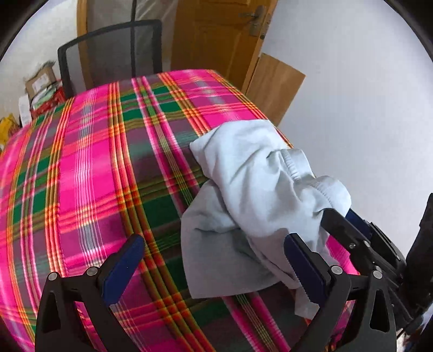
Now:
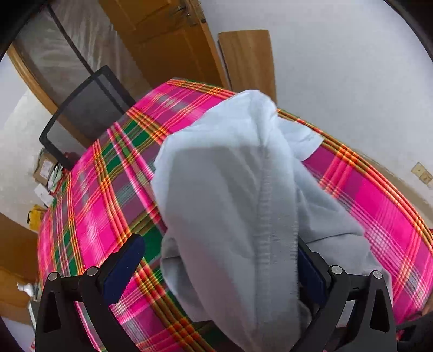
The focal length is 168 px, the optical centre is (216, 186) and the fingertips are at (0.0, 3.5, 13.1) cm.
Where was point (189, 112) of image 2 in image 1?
[224, 111]
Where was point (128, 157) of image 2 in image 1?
[152, 117]
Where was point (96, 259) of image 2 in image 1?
[79, 203]
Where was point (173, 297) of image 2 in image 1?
[174, 270]
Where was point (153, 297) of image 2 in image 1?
[148, 265]
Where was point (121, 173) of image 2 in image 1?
[140, 128]
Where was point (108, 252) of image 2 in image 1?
[99, 201]
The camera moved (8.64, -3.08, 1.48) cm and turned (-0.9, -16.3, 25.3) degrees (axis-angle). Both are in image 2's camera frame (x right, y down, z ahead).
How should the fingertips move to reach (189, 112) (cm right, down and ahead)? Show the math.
In image 1: (224, 111)
Lens distortion: small
Corrected for the turn = (224, 111) rotated by (0.9, 16.3, -25.3) degrees = (237, 99)
Parallax in x = 237 - 189 = 48 px
Pixels from centre = 237 - 216 = 21 px
Depth = (focal length * move right - pixels from centre * move ahead) / parallax = (168 * 8.64 - 21 * 1.48) / 48 = (1451.52 - 31.08) / 48 = 1420.44 / 48 = 29.6 cm
Right of the camera ~ -5.1 cm
Down from the camera ~ -14.1 cm
Offset = (right, down, depth) - fingertips = (-5.1, -14.1, 29.6) - (0.0, 3.5, 13.1) = (-5.1, -17.6, 16.5) cm
Between the fingers? no
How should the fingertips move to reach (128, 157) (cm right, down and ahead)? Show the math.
In image 1: (152, 117)
Lens distortion: significant, but it mostly cancels in the depth
Corrected for the turn = (152, 117) rotated by (0.9, 16.3, -25.3) degrees = (180, 141)
Parallax in x = 180 - 128 = 52 px
Pixels from centre = 180 - 216 = -36 px
Depth = (focal length * move right - pixels from centre * move ahead) / parallax = (168 * 8.64 - (-36) * 1.48) / 52 = (1451.52 - (-53.28)) / 52 = 1504.8 / 52 = 28.9 cm
Right of the camera ~ -17.0 cm
Down from the camera ~ -5.4 cm
Offset = (right, down, depth) - fingertips = (-17.0, -5.4, 28.9) - (0.0, 3.5, 13.1) = (-17.0, -8.9, 15.8) cm
Between the fingers? no
